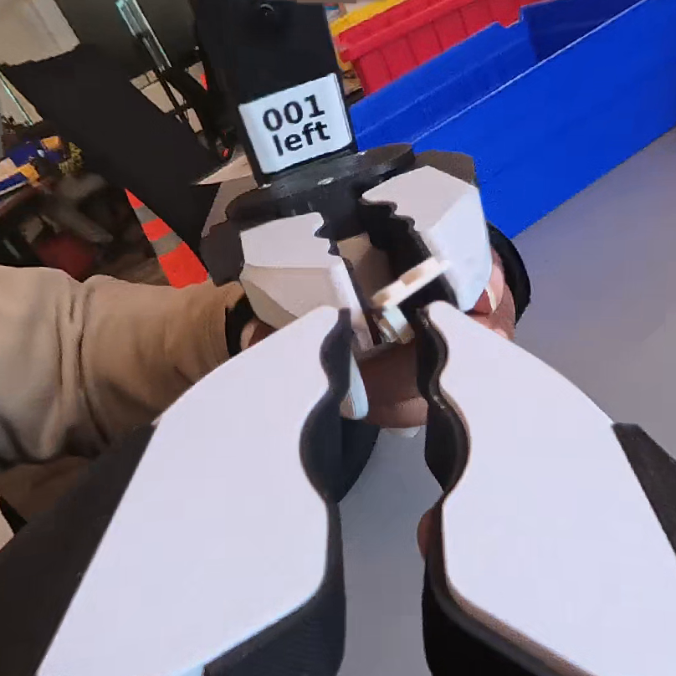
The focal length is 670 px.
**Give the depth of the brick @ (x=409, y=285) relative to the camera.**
148 millimeters from the camera.

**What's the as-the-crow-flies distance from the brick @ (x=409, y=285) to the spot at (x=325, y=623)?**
Estimated: 90 millimeters.

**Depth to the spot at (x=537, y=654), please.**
64 millimeters, roughly.

